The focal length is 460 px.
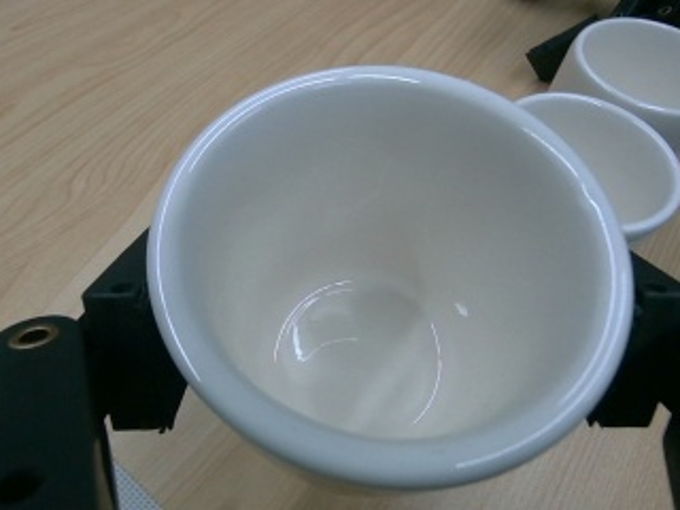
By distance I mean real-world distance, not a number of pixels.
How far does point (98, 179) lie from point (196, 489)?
0.153 metres

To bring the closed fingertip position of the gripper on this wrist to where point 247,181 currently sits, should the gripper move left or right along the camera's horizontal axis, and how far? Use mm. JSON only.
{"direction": "left", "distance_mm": 23}

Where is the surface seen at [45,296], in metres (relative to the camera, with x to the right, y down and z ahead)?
(-0.123, 0.017, 0.190)

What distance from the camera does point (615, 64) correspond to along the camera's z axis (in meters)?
0.200

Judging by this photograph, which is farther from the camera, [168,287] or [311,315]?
[311,315]

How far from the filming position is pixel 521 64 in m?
0.292

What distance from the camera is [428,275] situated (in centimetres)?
12.0

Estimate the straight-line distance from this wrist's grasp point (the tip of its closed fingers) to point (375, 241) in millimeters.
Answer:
14

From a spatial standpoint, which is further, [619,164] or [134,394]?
[619,164]

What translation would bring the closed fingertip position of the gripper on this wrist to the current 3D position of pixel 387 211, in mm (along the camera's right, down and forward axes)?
(8, -6, 6)

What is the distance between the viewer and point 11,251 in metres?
0.201

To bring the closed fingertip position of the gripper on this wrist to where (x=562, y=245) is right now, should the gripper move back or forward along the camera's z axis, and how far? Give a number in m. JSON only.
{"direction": "back", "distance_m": 0.022}

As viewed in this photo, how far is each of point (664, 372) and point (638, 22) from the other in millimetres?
178

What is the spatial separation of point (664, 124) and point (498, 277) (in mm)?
122

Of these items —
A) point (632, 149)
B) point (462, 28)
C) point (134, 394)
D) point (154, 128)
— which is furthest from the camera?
point (462, 28)

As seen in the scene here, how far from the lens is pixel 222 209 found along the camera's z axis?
0.091 m

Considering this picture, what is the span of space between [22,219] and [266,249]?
6.58 inches

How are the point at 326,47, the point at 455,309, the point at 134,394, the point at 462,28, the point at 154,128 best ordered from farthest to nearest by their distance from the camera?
1. the point at 462,28
2. the point at 326,47
3. the point at 154,128
4. the point at 455,309
5. the point at 134,394

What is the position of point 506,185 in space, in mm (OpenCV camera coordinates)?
(34, -14, 95)

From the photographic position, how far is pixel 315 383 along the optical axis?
0.372 ft

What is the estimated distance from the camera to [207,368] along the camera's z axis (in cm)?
6.5

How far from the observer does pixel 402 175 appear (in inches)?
4.14

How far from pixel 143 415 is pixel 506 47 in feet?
1.017

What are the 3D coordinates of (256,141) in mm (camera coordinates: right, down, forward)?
(-17, -23, 92)

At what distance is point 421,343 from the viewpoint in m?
0.119
